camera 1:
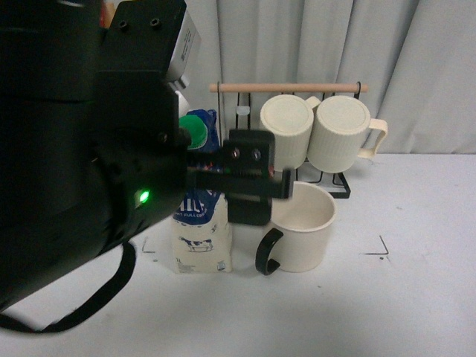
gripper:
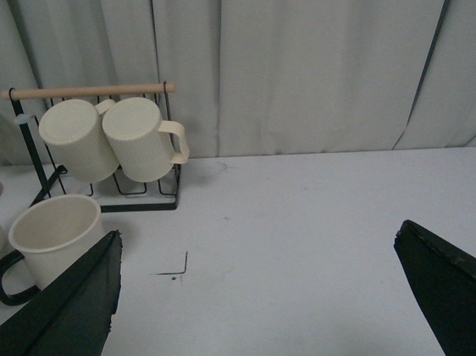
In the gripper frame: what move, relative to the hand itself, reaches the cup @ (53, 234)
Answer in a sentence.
Go 21 centimetres left, 22 centimetres down and 23 centimetres forward.
